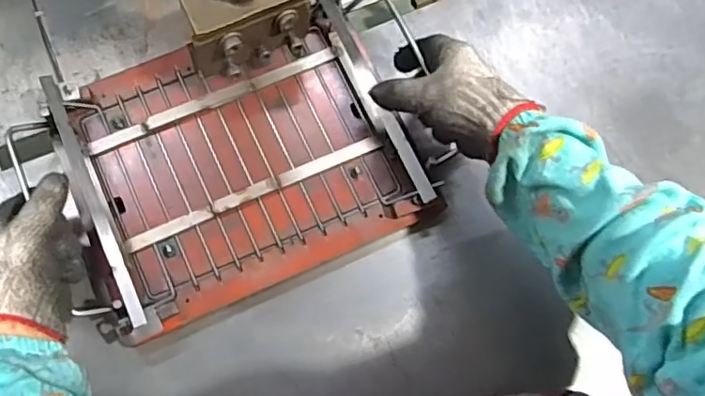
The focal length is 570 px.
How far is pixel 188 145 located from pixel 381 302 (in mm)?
226

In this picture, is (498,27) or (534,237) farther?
(498,27)

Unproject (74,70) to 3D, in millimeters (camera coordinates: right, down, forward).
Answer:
(-277, -127, 545)

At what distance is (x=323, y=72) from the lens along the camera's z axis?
551 millimetres

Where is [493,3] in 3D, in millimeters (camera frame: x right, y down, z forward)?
(137, -193, 608)

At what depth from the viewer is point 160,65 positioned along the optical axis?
53.8cm

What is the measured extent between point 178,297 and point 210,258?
0.142 feet

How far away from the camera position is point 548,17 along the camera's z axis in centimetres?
60.9

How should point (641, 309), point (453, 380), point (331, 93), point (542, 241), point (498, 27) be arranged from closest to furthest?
point (641, 309) → point (542, 241) → point (453, 380) → point (331, 93) → point (498, 27)

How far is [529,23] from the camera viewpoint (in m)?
0.60

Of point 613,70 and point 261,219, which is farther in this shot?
point 613,70

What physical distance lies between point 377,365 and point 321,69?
278 mm

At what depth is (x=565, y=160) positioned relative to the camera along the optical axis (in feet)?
1.38

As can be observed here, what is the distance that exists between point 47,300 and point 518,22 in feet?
1.66

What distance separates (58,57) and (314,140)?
0.27m

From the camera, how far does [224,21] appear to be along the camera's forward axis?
456mm

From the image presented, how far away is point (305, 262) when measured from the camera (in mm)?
498

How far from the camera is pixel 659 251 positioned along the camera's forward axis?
385mm

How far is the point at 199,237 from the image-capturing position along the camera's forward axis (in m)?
0.49

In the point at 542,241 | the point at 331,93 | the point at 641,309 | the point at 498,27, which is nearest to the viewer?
the point at 641,309

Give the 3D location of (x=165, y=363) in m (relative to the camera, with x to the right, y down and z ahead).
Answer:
(-0.164, 0.145, 0.472)

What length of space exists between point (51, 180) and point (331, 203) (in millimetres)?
236

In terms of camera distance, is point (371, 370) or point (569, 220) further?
point (371, 370)
